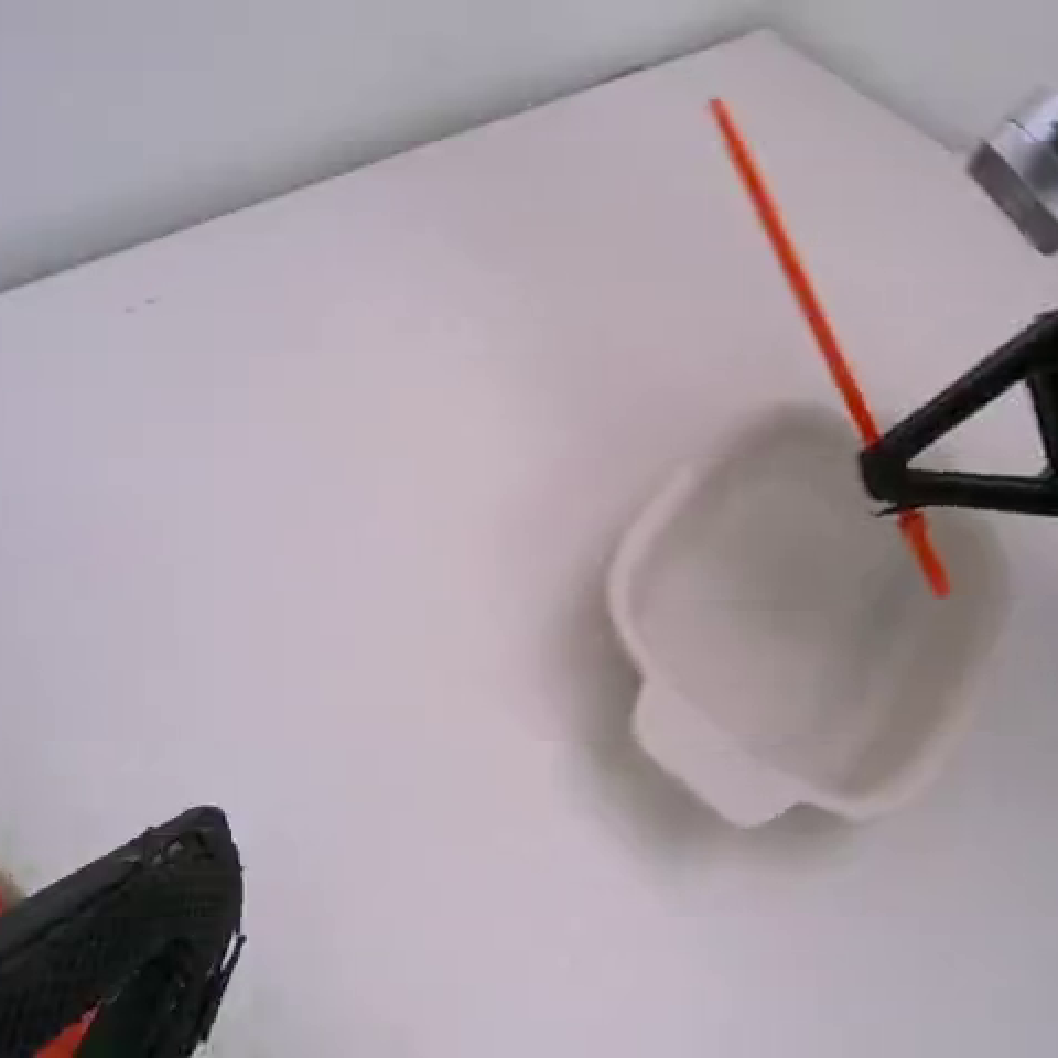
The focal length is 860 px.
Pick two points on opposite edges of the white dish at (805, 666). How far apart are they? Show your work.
True span ≈ 14.8 cm
Opposite edges: (643, 514), (953, 744)
Span in pixels = √((953 − 643)² + (744 − 514)²) = 386 px
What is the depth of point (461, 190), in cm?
50.1
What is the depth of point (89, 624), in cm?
28.0
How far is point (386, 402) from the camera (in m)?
0.38
